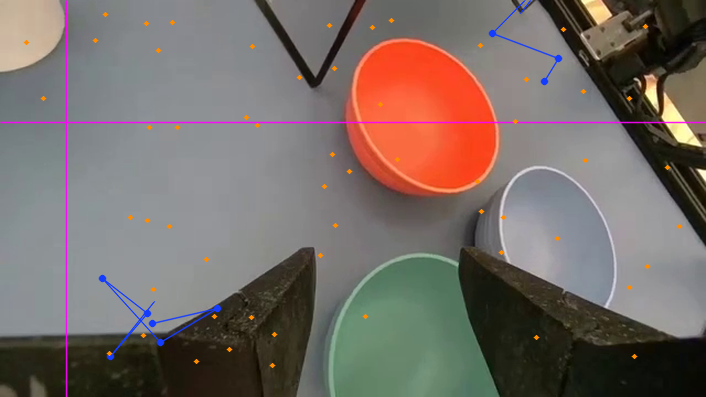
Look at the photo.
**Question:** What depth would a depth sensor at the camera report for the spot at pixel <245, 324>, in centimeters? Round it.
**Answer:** 6

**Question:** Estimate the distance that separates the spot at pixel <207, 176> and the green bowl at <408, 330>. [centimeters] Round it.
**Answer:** 21

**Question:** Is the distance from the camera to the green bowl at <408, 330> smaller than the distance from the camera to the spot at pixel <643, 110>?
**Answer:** yes

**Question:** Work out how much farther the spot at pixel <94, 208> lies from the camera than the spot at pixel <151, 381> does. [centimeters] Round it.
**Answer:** 22

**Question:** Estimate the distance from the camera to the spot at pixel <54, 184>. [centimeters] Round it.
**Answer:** 25

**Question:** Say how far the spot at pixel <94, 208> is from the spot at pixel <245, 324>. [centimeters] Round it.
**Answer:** 26

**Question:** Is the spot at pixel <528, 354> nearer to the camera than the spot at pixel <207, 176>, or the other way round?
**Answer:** spot at pixel <528, 354>

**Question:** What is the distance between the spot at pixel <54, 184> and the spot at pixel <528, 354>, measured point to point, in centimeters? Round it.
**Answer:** 31

